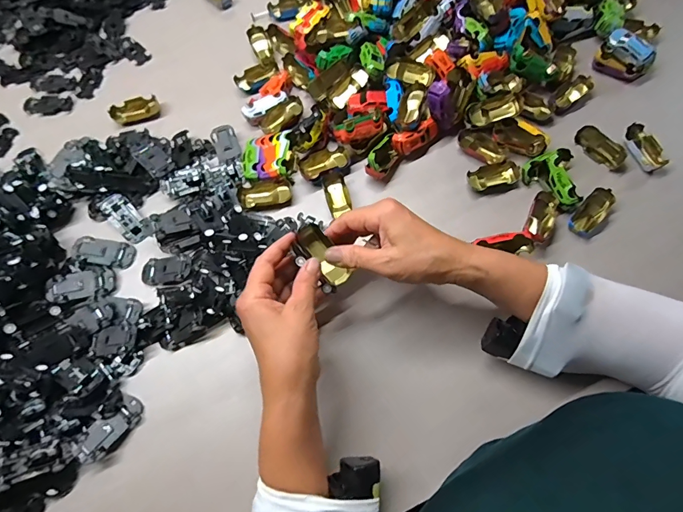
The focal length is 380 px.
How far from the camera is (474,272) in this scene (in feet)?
1.053

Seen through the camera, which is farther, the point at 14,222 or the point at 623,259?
the point at 14,222

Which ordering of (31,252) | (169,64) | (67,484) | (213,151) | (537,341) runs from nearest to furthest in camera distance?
(537,341), (67,484), (31,252), (213,151), (169,64)

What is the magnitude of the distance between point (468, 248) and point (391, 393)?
7.14 inches

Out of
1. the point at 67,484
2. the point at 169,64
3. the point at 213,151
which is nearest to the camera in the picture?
the point at 67,484

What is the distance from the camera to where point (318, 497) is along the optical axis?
0.986ft

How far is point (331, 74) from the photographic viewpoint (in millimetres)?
537

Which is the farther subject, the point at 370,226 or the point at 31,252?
the point at 31,252

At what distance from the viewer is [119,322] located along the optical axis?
44.0 cm

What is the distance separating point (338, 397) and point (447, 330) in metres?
0.138

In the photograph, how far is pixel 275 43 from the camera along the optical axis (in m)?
0.593

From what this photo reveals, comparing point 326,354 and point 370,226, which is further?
point 326,354

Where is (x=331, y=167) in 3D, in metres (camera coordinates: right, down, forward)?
(-0.011, -0.114, 0.497)

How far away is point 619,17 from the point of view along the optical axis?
0.500 m

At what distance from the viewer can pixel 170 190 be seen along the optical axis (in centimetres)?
49.4

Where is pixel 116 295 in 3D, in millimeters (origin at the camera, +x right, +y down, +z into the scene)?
(-251, 45, 458)

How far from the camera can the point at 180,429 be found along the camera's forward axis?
1.348ft

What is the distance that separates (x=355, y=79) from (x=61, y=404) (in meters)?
0.507

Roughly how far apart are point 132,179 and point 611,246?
23.01 inches

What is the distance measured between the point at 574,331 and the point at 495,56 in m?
0.360

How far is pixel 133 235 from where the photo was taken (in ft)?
1.598

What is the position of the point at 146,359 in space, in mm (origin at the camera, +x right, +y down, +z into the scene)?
(-209, 112, 436)

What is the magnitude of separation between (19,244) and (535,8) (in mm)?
694
